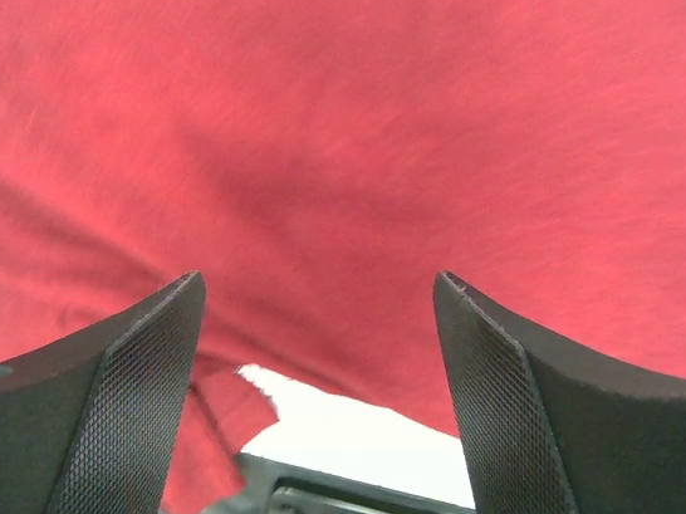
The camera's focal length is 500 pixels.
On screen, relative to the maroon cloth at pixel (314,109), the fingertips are lower.
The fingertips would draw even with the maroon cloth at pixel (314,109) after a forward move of 7.9 cm.
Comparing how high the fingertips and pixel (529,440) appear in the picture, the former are higher.
